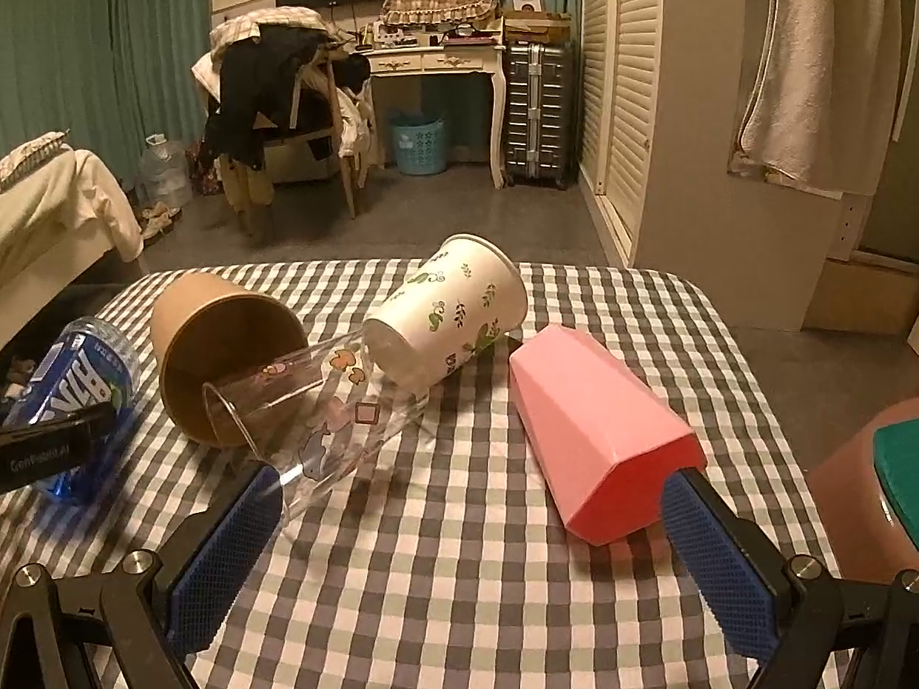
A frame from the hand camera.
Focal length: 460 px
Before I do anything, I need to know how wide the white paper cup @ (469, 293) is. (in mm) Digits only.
58

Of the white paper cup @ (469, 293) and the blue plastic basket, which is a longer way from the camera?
blue plastic basket

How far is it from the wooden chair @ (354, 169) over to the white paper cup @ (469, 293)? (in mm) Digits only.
1796

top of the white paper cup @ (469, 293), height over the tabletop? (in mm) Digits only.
66

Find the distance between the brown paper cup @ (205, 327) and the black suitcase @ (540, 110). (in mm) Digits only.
2058

